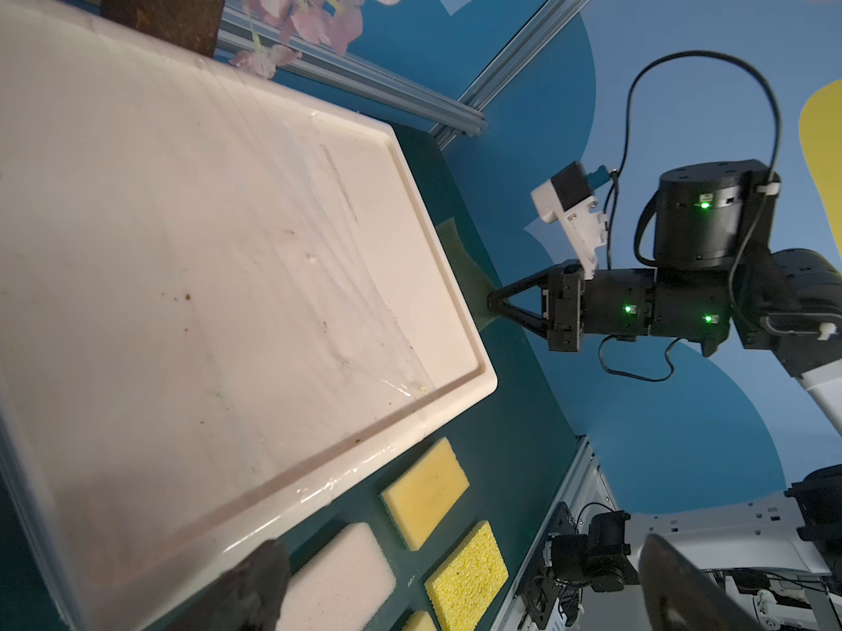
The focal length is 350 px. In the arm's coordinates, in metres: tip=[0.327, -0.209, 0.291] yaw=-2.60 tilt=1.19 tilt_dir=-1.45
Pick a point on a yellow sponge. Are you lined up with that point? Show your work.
Yellow sponge: pixel (467, 581)
Spot straight below the gripper: (351, 547)
Error right in the image ≈ 0.285 m
Error up in the image ≈ -0.019 m
Image right, in the arm's axes = (cos(yaw), sin(yaw)) = (cos(-2.60), sin(-2.60)) = (-0.857, -0.516)
Image up, in the arm's axes = (-sin(yaw), cos(yaw)) = (0.516, -0.857)
Move = error right × image right + error up × image up = 0.285 × (-0.857, -0.516) + (-0.019) × (0.516, -0.857) = (-0.254, -0.131) m
Goal = tip + move = (0.327, -0.209) + (-0.254, -0.131) = (0.073, -0.340) m
Distance to move = √((-0.254)² + (-0.131)²) = 0.286 m
Lined up (within 0.02 m)? 0.286 ≥ 0.02, so no
